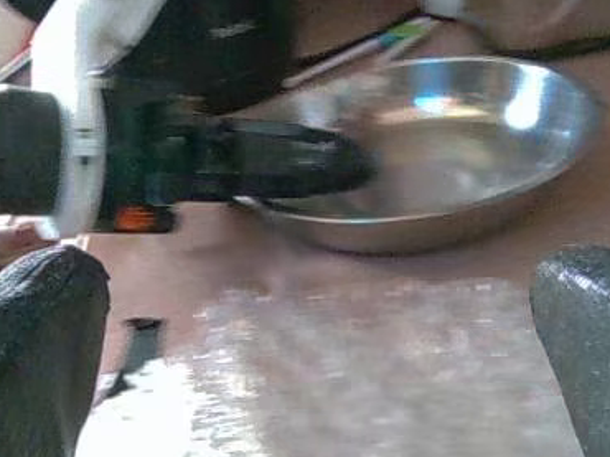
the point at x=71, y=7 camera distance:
24.5 centimeters
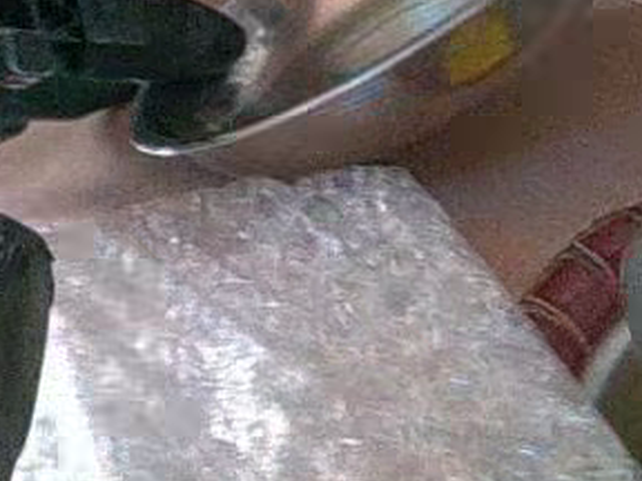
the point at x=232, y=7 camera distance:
33.0 centimeters
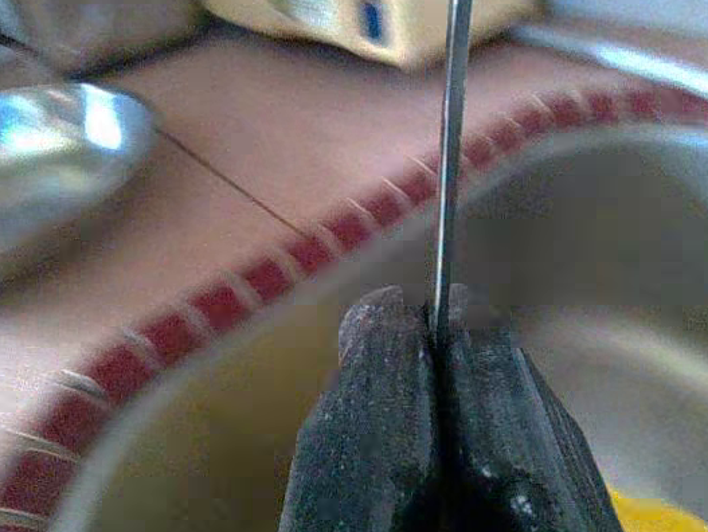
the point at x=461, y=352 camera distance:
7.1 centimeters
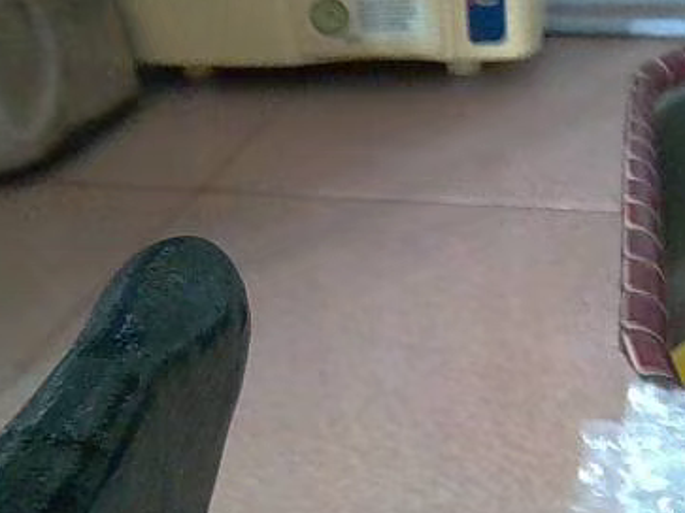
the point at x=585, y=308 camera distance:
24.4 centimeters
